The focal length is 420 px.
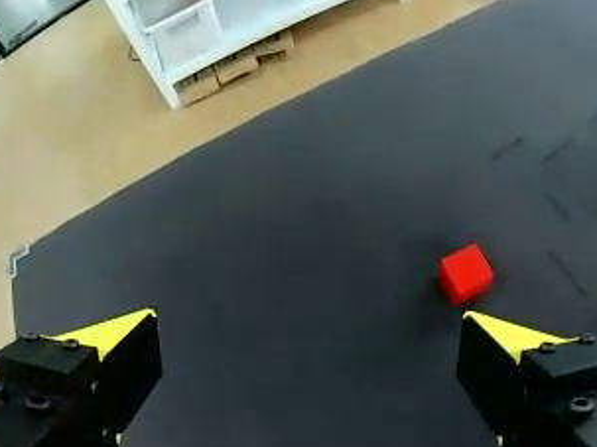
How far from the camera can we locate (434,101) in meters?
0.39

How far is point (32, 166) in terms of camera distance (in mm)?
1586

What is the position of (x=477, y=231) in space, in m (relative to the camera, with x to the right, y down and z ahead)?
(0.147, 0.010, 0.321)

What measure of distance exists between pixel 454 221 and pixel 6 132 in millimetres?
2269

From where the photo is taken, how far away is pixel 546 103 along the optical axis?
1.180 ft

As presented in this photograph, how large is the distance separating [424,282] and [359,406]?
0.354 ft

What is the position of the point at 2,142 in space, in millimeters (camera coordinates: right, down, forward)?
(-1554, -363, 1745)

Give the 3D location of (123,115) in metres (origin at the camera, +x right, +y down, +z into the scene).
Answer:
(-0.747, -0.440, 1.605)

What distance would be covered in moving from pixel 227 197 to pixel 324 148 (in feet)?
0.34

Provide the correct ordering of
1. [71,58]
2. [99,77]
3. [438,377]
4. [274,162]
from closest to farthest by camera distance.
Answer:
[438,377] < [274,162] < [99,77] < [71,58]

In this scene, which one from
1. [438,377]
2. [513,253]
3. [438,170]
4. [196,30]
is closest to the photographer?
[438,377]

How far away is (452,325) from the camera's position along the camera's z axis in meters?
0.29

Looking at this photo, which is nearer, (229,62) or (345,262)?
(345,262)

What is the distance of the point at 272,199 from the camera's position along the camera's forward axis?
1.250 feet

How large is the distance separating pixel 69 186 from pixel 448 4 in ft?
5.75

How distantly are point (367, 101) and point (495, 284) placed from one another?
22.7cm

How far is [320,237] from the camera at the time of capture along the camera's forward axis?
35.3 centimetres

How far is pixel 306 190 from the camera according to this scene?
0.38m

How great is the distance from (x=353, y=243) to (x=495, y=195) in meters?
0.13

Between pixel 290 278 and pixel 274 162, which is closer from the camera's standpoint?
pixel 290 278

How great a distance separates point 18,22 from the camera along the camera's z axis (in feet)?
7.29

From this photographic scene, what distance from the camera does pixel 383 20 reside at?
154.5cm

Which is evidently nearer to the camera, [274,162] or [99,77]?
[274,162]
